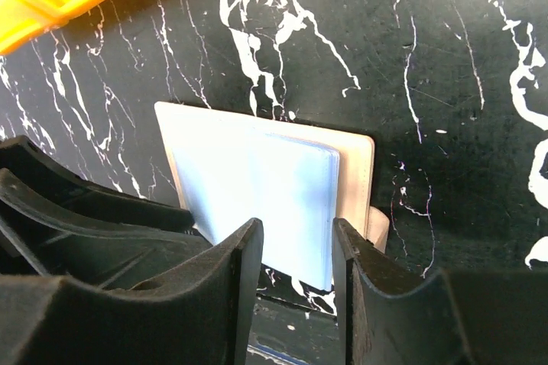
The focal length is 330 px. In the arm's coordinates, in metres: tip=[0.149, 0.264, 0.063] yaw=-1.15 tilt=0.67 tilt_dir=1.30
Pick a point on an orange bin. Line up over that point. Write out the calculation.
Orange bin: at (20, 18)
Spot straight below the gripper: (333, 193)
Error right in the image ≈ -0.210 m
Error up in the image ≈ 0.085 m
Image right, in the arm's axes = (cos(yaw), sin(yaw)) = (cos(-1.15), sin(-1.15)) = (0.408, -0.913)
Image up, in the arm's axes = (-sin(yaw), cos(yaw)) = (0.913, 0.408)
Move = error right · image right + error up · image up = -0.210 · (0.408, -0.913) + 0.085 · (0.913, 0.408) = (-0.008, 0.226) m
Target = tip + move = (0.149, 0.264) + (-0.008, 0.226) = (0.141, 0.490) m
Distance to move = √((-0.008)² + 0.226²) = 0.226 m
Already lined up (within 0.02 m)? 0.226 ≥ 0.02, so no
